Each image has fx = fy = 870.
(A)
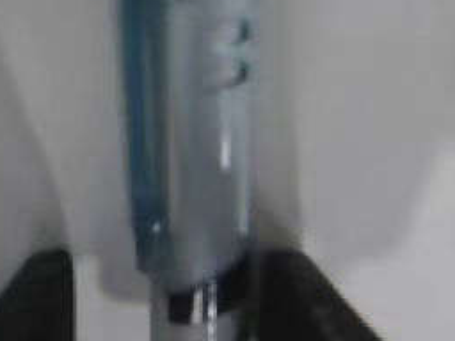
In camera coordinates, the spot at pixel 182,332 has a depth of 4.4 in.
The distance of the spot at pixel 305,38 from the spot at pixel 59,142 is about 1.3 in.
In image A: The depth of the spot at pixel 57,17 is 3.8 in.
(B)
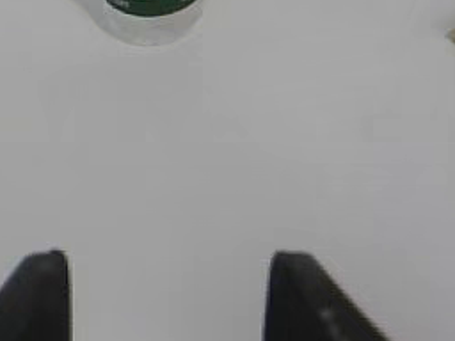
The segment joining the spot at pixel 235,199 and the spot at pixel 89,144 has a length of 3.0 in.
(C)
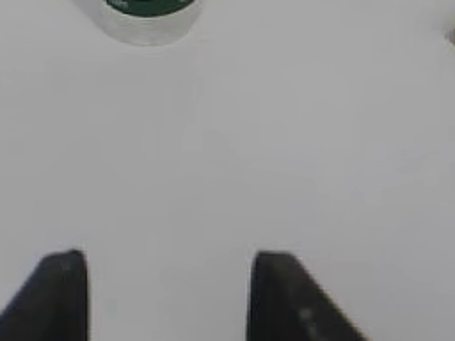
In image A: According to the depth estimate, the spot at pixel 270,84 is 4.1 in from the camera.
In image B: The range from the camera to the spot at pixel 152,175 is 16.3 in.
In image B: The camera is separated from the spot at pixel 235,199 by 16.0 in.
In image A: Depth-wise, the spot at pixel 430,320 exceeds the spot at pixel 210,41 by 1.2 in.
